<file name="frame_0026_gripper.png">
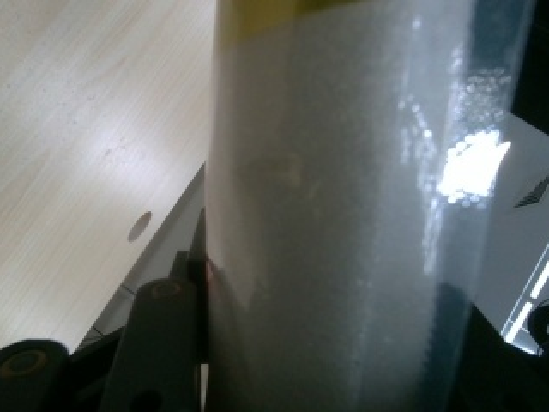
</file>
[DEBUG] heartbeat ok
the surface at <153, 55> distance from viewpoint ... 29.9 cm
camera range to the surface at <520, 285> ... 157.9 cm
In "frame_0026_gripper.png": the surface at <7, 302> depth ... 29.7 cm
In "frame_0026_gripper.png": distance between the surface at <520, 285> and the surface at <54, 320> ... 171.5 cm
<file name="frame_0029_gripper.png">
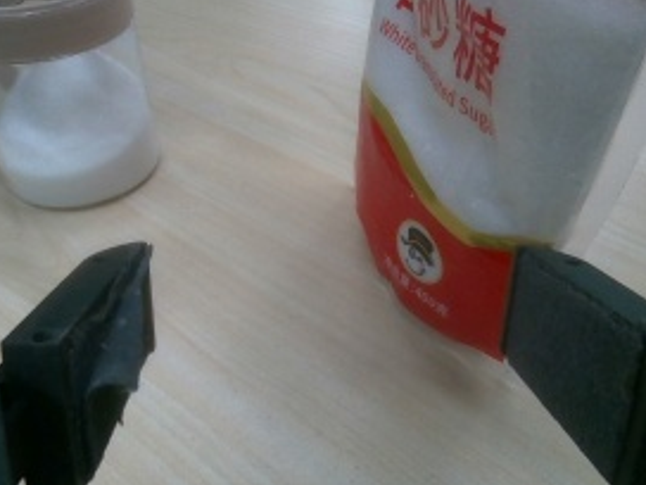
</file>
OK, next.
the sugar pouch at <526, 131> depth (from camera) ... 12.7 cm
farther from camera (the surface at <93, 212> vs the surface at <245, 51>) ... the surface at <245, 51>
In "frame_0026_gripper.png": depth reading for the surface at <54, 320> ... 40.9 cm
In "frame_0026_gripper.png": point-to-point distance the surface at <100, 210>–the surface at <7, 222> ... 12.3 cm
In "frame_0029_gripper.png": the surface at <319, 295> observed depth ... 21.0 cm
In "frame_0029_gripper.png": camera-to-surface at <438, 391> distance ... 18.2 cm
